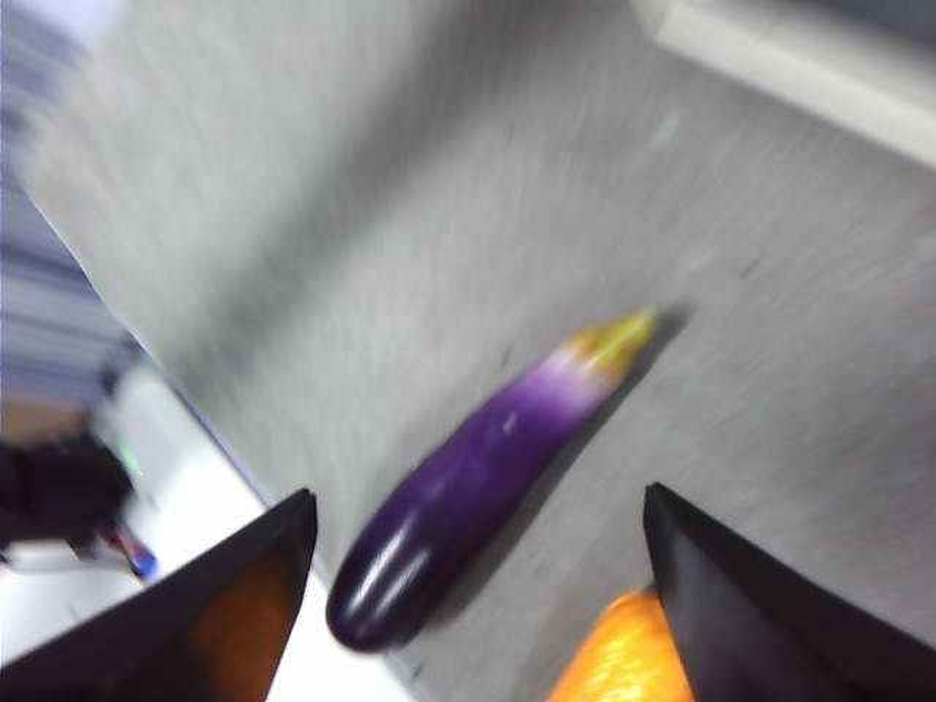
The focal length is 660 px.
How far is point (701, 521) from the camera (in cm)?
10.4
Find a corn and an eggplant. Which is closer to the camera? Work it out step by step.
Corn: pixel (622, 660), depth ≈ 23.4 cm
Eggplant: pixel (468, 474), depth ≈ 29.3 cm
Depths: 23.4 < 29.3
Closer: corn
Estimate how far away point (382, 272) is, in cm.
36.9
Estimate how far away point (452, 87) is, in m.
0.37
